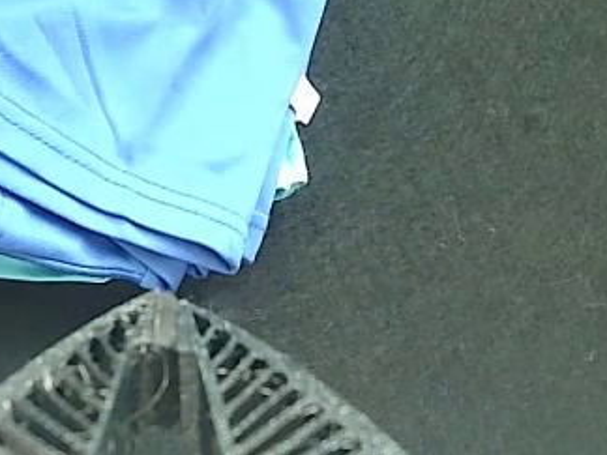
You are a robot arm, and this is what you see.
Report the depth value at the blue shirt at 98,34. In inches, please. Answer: approximately 11.5 in
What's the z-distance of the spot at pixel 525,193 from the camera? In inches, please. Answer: approximately 16.9 in
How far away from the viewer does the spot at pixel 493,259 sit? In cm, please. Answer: approximately 41.8 cm
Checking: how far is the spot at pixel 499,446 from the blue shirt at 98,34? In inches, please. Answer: approximately 10.3 in
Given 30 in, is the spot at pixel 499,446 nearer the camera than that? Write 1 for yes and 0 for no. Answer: 1
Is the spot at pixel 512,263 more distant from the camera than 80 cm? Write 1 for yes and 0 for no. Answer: 0
